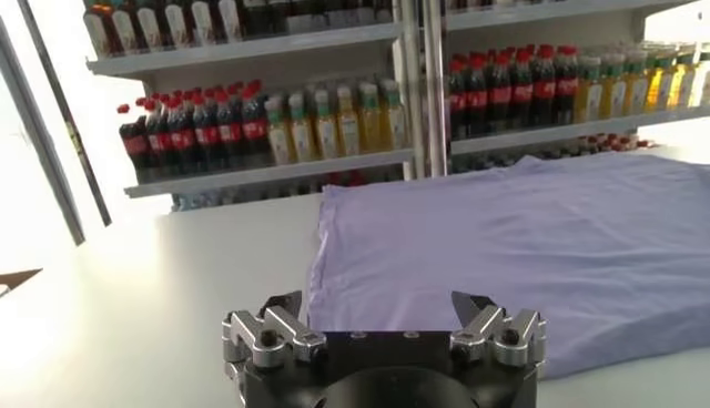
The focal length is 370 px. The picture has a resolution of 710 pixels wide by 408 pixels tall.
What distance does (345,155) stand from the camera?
44.73 inches

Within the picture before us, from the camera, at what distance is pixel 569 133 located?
1.144 m

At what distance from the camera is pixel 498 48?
1.378 m

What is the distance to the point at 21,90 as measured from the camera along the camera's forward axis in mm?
1554

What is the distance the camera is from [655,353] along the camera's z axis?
9.24 inches

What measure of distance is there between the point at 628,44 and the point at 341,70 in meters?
1.059

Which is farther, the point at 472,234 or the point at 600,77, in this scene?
the point at 600,77

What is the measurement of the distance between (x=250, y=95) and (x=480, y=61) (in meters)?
0.698

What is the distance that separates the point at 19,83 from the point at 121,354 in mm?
1886

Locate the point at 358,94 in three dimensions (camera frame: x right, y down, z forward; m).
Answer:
(0.002, -0.350, 1.132)

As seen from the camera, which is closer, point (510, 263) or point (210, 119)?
point (510, 263)

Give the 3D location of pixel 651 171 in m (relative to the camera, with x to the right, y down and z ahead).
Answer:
(0.431, -0.053, 0.529)

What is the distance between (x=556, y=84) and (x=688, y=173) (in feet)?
2.336

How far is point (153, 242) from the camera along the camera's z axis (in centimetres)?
50.0

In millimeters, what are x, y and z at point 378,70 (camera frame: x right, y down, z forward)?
(79, -524, 1391)

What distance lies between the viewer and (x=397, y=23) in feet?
3.327

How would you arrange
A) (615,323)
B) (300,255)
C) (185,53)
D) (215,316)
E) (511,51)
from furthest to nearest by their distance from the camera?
1. (511,51)
2. (185,53)
3. (300,255)
4. (215,316)
5. (615,323)

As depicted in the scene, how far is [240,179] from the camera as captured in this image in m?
1.111

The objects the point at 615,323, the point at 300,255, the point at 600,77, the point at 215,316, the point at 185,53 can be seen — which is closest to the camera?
the point at 615,323

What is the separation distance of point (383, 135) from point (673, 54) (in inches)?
36.63

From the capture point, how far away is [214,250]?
1.502ft

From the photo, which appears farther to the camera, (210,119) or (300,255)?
(210,119)

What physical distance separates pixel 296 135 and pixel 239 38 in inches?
12.27
